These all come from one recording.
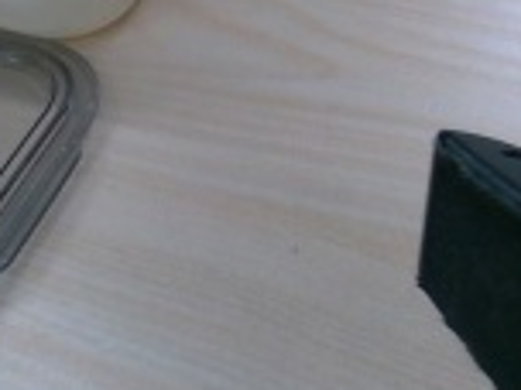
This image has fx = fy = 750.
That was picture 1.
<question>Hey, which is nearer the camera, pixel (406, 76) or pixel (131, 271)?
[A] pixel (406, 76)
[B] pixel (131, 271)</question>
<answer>[B] pixel (131, 271)</answer>
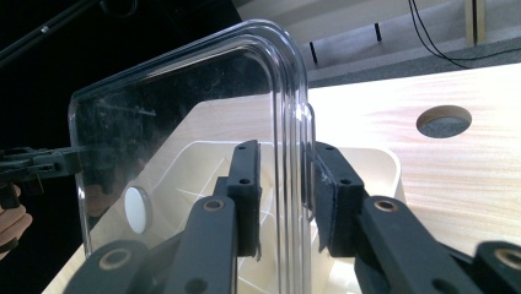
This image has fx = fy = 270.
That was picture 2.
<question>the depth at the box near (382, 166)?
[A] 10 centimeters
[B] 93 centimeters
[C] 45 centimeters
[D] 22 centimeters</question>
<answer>[D] 22 centimeters</answer>
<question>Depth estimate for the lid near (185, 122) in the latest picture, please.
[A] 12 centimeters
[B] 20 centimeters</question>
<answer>[B] 20 centimeters</answer>
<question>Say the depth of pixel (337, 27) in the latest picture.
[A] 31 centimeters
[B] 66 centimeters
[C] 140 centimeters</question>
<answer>[C] 140 centimeters</answer>
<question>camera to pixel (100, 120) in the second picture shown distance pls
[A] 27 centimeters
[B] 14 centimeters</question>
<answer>[A] 27 centimeters</answer>
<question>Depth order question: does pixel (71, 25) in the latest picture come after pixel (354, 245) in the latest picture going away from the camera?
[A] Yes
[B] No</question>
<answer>[A] Yes</answer>
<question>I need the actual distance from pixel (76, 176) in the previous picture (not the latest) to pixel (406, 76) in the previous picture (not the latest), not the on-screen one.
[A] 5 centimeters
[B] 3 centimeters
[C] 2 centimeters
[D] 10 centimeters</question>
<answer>[D] 10 centimeters</answer>
